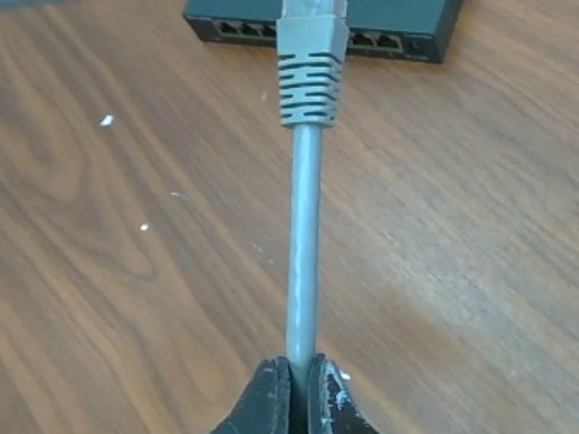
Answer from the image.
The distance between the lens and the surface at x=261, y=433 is 3.9 inches.
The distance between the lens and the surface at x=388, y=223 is 13.4 inches.
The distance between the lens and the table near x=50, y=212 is 16.8 inches.
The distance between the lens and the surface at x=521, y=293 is 11.9 inches.
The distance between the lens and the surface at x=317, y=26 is 5.5 inches.
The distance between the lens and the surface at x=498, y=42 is 14.3 inches.
